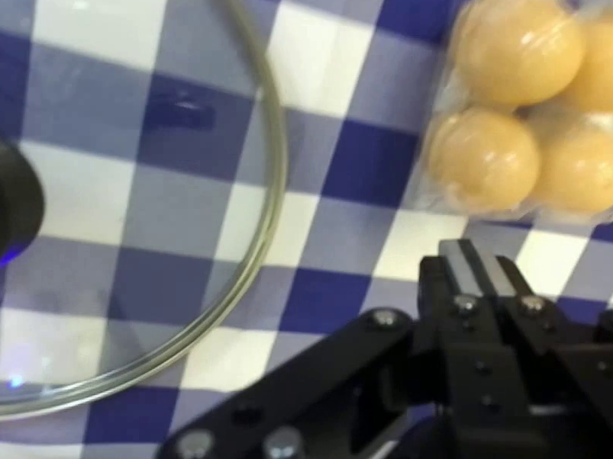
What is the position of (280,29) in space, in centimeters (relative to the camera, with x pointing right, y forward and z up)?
(-1.1, 24.2, 8.7)

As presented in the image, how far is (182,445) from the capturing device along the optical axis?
0.086m

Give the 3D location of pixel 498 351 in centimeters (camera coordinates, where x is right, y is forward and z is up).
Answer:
(3.5, 10.1, -2.2)

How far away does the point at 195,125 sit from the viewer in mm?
254

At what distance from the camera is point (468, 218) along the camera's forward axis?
0.305m

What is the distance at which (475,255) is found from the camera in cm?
15.5

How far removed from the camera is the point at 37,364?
0.963ft

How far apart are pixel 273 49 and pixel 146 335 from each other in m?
0.158

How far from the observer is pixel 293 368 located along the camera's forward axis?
0.341ft

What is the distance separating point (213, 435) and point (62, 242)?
207mm

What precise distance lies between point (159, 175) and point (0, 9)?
3.39 inches

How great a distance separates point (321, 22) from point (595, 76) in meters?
0.117

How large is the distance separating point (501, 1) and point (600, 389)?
162mm

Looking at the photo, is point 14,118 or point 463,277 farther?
point 14,118

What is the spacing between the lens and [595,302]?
35.4 centimetres

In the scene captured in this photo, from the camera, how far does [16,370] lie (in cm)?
29.2

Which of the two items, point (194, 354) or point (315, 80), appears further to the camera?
point (194, 354)

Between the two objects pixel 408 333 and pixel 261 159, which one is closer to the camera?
pixel 408 333

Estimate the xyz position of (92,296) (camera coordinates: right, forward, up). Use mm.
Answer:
(-103, 283, -32)

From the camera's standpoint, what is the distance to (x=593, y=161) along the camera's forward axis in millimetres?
226

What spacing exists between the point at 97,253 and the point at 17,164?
0.058 meters

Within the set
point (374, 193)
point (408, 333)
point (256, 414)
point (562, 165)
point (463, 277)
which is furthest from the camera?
point (374, 193)

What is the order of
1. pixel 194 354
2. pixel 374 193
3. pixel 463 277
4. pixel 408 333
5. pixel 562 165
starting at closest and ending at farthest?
pixel 408 333, pixel 463 277, pixel 562 165, pixel 374 193, pixel 194 354
